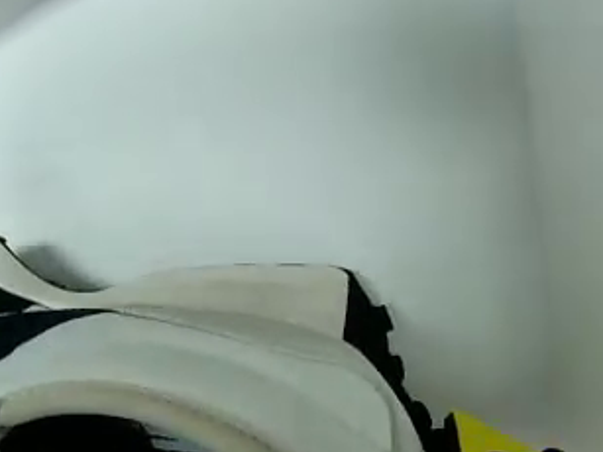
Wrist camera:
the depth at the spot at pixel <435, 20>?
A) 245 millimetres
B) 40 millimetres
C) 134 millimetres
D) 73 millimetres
C) 134 millimetres
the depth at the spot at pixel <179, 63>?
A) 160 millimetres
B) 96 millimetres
A) 160 millimetres
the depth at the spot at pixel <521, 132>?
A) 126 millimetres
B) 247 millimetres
A) 126 millimetres
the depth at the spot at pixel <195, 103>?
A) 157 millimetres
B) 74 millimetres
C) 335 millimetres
A) 157 millimetres
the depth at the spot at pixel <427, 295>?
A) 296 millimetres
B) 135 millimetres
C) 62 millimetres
B) 135 millimetres
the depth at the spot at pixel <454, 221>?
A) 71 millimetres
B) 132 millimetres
B) 132 millimetres
